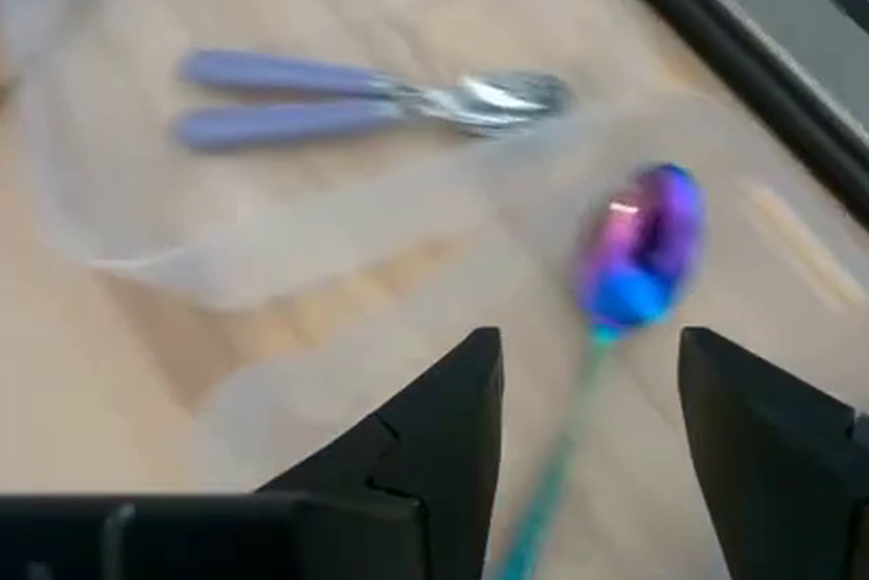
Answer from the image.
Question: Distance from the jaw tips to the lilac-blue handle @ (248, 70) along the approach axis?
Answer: ~8.1 in

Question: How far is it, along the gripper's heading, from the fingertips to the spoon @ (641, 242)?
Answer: ~5.5 in

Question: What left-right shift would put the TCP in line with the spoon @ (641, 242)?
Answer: Right by 1.1 in

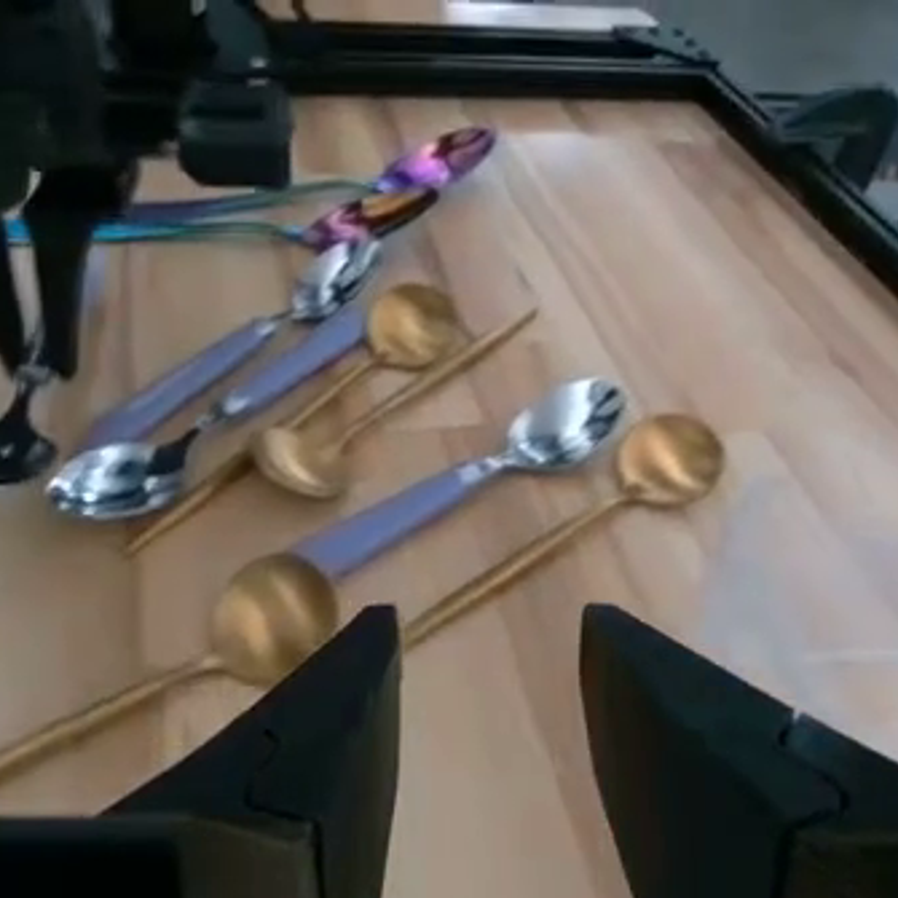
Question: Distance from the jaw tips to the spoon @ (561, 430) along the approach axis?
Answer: ~8.6 in

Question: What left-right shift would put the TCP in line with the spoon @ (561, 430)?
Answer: Right by 1.6 in

